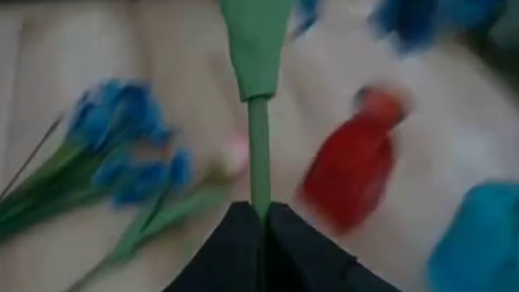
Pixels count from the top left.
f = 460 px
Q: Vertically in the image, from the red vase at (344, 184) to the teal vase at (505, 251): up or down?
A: Down
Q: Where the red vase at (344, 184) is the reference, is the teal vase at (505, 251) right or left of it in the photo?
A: Right
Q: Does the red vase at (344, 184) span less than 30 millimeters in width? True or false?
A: False
